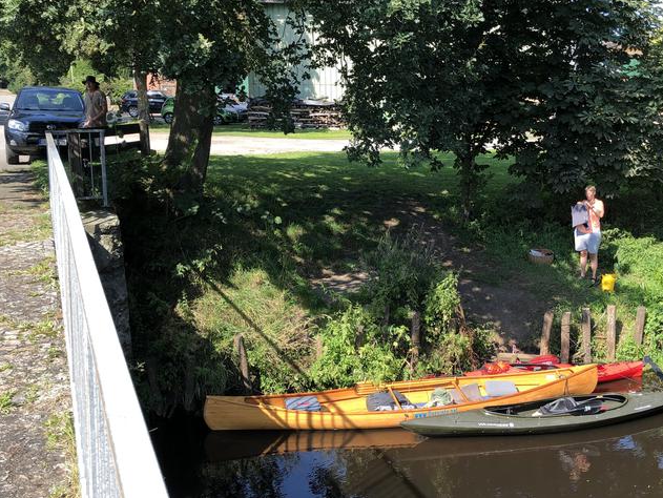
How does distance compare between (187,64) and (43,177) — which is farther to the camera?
(43,177)

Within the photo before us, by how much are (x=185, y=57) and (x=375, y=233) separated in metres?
6.35

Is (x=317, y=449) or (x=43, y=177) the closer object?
(x=317, y=449)

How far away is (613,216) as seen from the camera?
17055 millimetres

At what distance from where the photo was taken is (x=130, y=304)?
467 inches

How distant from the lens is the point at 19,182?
48.3 ft

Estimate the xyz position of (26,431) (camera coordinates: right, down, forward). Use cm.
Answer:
(-184, 110, 455)

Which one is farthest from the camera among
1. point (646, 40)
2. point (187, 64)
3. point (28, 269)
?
point (646, 40)

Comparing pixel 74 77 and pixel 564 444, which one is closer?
pixel 564 444

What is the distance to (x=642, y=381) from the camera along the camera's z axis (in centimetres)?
1301

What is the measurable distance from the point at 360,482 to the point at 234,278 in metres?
4.59

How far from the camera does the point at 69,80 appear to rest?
3983 centimetres

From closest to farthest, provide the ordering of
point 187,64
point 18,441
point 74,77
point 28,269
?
point 18,441, point 28,269, point 187,64, point 74,77

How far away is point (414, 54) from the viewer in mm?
11923

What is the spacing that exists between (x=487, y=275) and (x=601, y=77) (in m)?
4.87

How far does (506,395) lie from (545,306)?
9.21 ft

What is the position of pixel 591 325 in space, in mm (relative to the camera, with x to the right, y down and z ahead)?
(4887, 1438, 13351)

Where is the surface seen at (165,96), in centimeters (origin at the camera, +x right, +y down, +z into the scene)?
(-879, -814, 3903)

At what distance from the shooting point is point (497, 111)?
1579 centimetres

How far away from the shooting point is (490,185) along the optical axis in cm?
1948

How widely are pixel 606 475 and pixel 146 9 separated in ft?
31.2

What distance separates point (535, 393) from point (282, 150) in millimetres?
13626

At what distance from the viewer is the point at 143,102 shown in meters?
21.3
